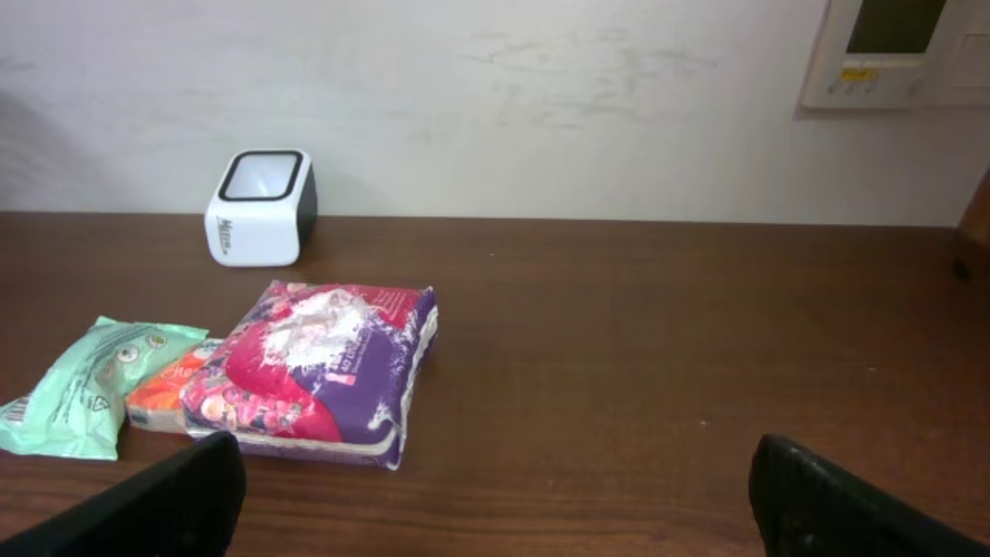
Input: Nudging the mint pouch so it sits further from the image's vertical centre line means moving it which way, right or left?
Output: left
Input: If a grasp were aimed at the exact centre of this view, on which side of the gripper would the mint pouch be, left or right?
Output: left
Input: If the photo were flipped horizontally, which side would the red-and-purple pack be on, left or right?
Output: right
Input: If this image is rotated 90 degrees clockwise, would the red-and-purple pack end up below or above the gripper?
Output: above
